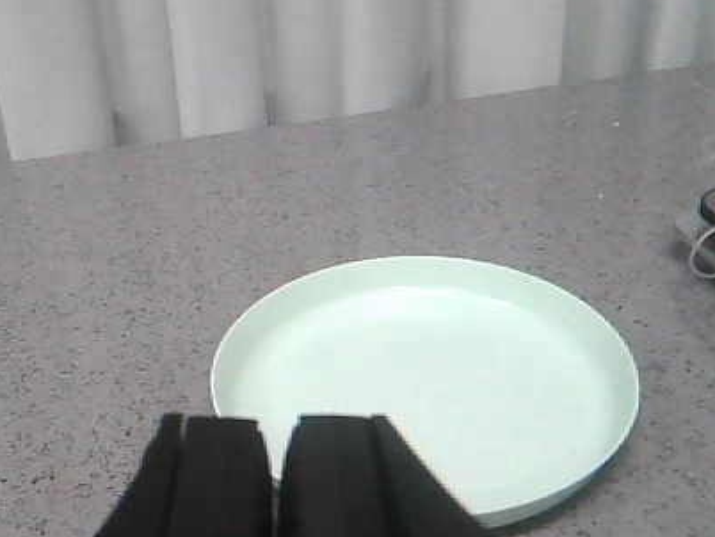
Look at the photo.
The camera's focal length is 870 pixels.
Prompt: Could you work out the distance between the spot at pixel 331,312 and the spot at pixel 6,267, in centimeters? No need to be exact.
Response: 22 centimeters.

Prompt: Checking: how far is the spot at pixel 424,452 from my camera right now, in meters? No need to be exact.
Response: 0.37 meters.

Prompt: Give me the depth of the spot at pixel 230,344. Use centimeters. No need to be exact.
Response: 41 centimeters.

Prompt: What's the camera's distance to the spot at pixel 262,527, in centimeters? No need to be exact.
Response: 9 centimeters.

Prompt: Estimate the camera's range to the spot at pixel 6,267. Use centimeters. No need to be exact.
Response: 53 centimeters.

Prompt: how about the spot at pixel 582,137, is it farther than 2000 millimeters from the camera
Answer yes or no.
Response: No.

